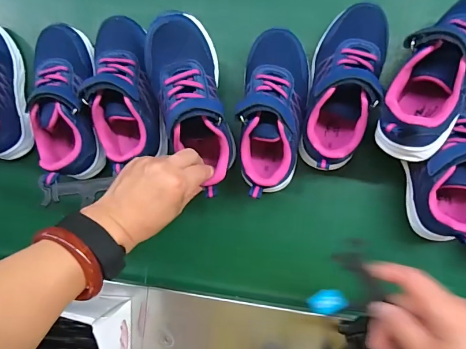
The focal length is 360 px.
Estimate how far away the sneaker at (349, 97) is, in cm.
37.5
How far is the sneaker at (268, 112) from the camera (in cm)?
38.3
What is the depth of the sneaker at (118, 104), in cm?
41.3
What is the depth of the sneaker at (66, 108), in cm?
40.9
